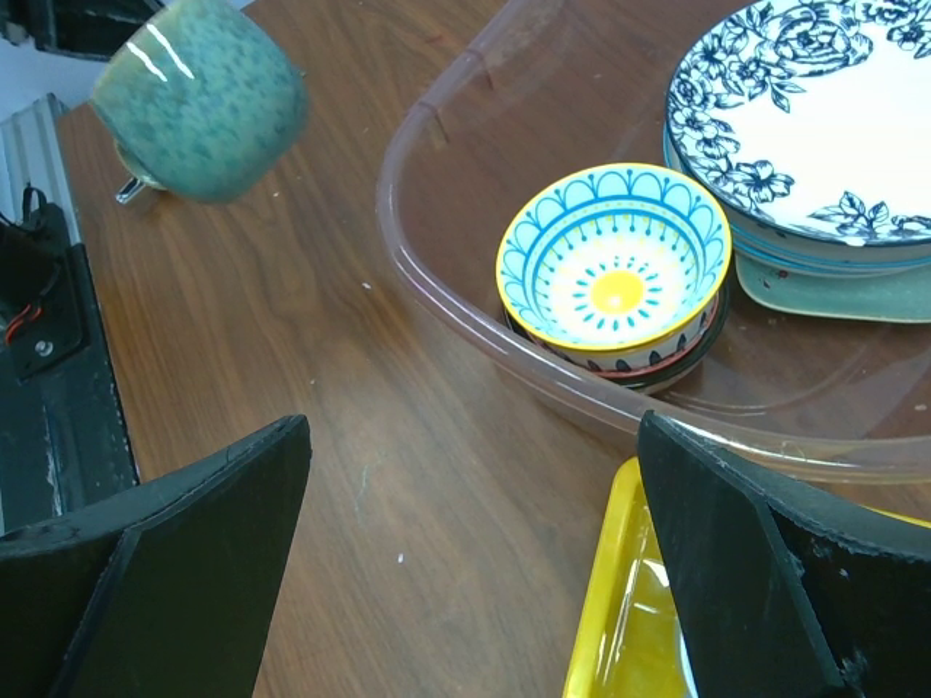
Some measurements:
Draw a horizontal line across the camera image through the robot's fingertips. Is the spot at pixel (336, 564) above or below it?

In the camera image, the spot at pixel (336, 564) is below the robot's fingertips.

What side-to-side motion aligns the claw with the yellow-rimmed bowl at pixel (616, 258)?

I'd say 86mm right.

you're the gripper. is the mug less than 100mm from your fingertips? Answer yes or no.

no

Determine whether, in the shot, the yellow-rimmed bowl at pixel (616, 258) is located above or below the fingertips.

The yellow-rimmed bowl at pixel (616, 258) appears above the fingertips in the shot.

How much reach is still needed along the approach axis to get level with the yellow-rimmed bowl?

Looks like 190mm.

